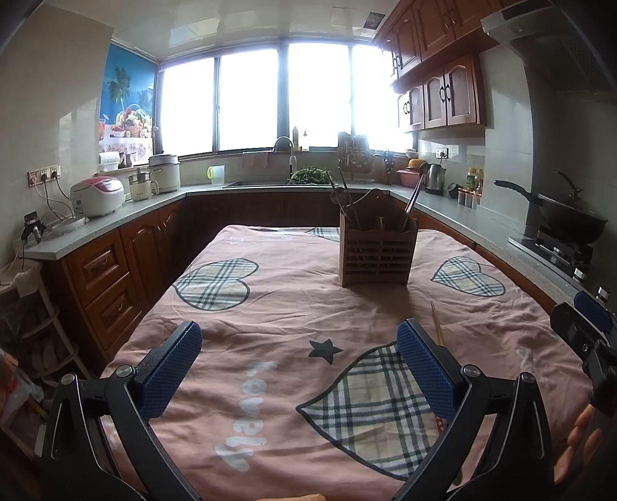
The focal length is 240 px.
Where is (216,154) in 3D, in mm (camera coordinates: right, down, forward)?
(-773, -952, 2077)

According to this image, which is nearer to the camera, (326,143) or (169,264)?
(169,264)

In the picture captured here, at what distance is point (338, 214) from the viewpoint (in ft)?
5.126

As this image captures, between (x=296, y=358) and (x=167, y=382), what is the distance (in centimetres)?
23.4

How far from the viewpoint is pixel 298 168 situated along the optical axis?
1.946 m

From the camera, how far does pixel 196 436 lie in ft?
0.551

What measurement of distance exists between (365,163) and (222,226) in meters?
1.214

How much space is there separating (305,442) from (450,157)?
1963 mm

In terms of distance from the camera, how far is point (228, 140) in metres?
2.098

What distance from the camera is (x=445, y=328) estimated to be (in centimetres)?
31.2

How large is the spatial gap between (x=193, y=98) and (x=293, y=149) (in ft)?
4.185

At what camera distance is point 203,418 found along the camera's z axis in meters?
0.192

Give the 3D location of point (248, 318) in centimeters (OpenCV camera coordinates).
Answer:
(-7.6, 10.2, 35.7)

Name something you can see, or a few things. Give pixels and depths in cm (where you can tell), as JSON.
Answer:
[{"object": "kettle", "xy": [434, 178], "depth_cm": 144.4}, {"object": "stove", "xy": [558, 254]}]

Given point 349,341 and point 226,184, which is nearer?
point 349,341

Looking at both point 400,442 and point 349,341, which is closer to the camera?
point 400,442

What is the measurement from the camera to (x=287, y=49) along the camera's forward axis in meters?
1.706

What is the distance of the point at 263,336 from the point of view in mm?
318
